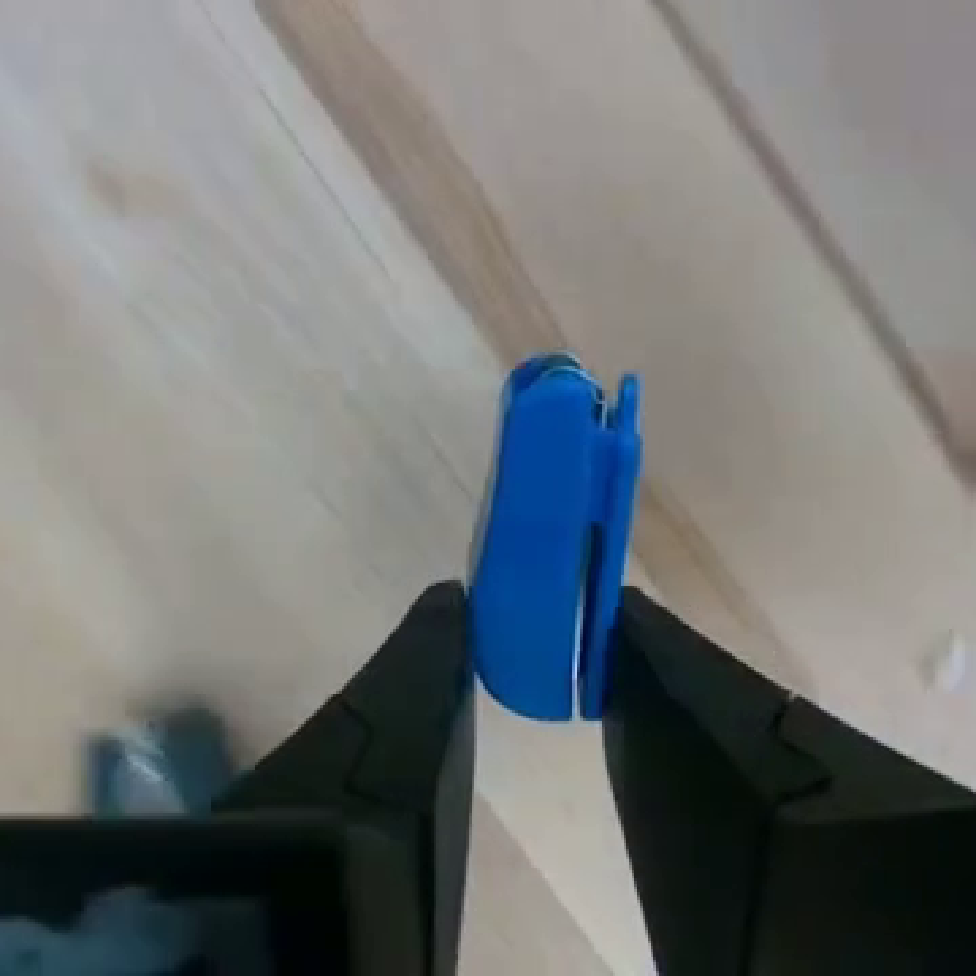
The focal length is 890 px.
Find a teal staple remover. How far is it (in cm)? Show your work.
Pixel: (559, 502)
Opposite edges: (483, 526), (625, 547)
Span in the image = √((625 − 483)² + (547 − 526)²) = 144 px
True span ≈ 1.6 cm
Distance from the camera = focal length × true span / span in the image = 890 × 1.6 / 144 = 9.9 cm
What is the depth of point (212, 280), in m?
0.136
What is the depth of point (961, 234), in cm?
11.4
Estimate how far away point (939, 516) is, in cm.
12.2
